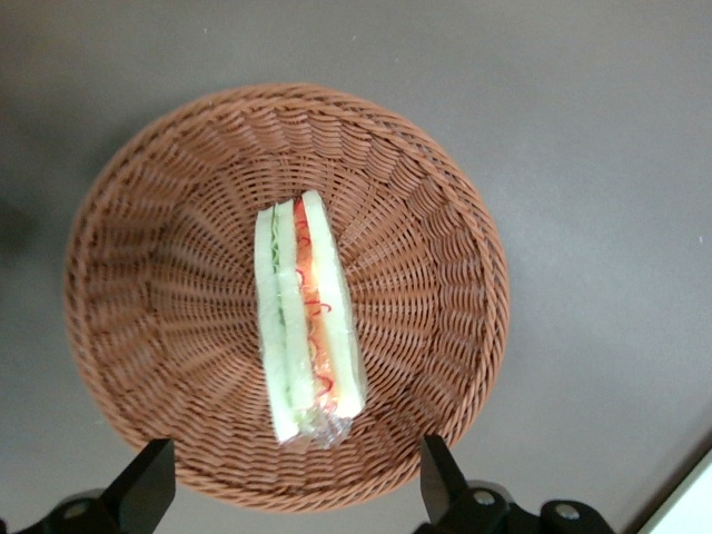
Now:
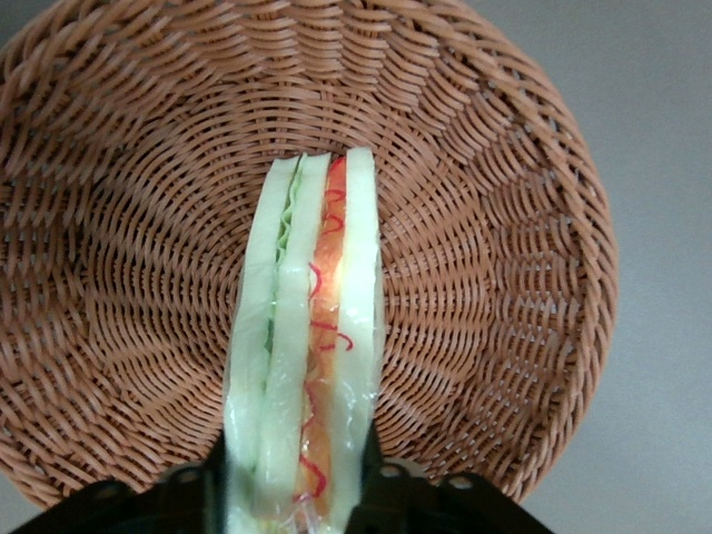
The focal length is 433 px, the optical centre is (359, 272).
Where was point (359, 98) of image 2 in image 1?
[305, 157]
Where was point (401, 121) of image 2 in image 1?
[336, 165]
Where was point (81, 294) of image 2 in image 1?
[157, 328]
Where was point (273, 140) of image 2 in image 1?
[256, 198]
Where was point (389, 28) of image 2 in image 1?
[307, 116]
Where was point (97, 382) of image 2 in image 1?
[178, 386]
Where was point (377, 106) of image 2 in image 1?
[319, 160]
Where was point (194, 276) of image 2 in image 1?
[225, 299]
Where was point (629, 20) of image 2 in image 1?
[478, 58]
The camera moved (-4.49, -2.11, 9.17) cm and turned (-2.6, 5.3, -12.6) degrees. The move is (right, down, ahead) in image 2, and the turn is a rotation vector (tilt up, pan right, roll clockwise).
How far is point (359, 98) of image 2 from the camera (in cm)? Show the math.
Same point in image 1: (305, 157)
Lens distortion: small
Corrected for the turn = (305, 157) rotated by (2.6, -5.3, 12.6) degrees = (293, 120)
Disparity in x = 293 - 359 = -66 px
Pixels from centre = 293 - 359 = -66 px
Depth = (focal length × move right - pixels from centre × move ahead) / disparity = (433 × (-4.49) - (-66) × 9.17) / (-66) = (-1944.17 - (-605.22)) / (-66) = -1338.95 / (-66) = 20.3 cm
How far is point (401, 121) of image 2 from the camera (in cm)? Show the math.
Same point in image 1: (336, 165)
Lens distortion: small
Corrected for the turn = (336, 165) rotated by (2.6, -5.3, 12.6) degrees = (322, 136)
Disparity in x = 322 - 401 = -79 px
Pixels from centre = 322 - 359 = -37 px
Depth = (focal length × move right - pixels from centre × move ahead) / disparity = (433 × (-4.49) - (-37) × 9.17) / (-79) = (-1944.17 - (-339.29)) / (-79) = -1604.88 / (-79) = 20.3 cm
